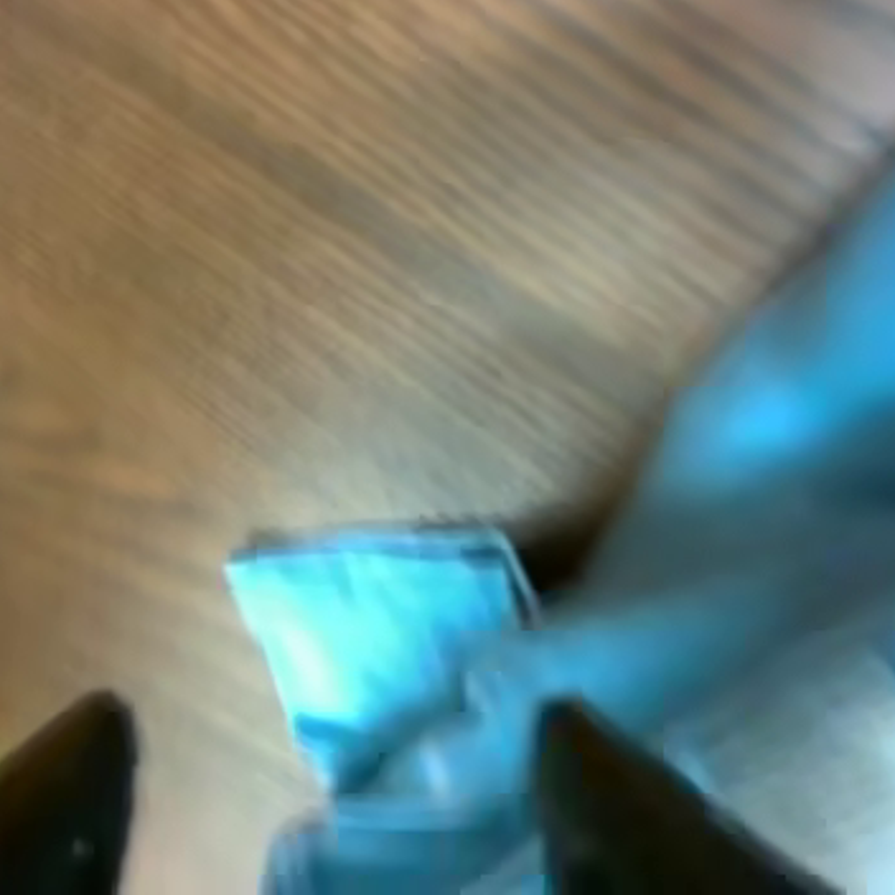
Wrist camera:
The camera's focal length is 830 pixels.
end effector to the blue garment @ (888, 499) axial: 5.1 centimetres
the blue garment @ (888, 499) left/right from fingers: 9.5 centimetres to the right
